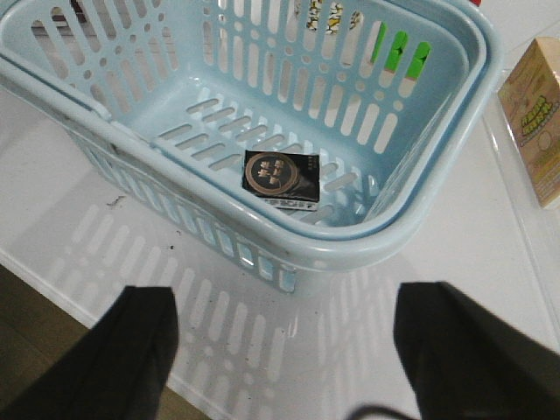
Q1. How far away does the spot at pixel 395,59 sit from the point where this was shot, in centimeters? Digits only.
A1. 36.9

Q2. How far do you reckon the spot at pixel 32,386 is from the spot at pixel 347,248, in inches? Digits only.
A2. 5.9

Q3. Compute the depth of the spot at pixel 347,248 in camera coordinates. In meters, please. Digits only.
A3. 0.204

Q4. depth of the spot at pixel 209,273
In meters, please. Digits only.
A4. 0.388

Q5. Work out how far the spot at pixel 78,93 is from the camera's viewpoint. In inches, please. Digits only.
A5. 9.8

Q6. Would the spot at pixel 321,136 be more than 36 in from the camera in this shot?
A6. no

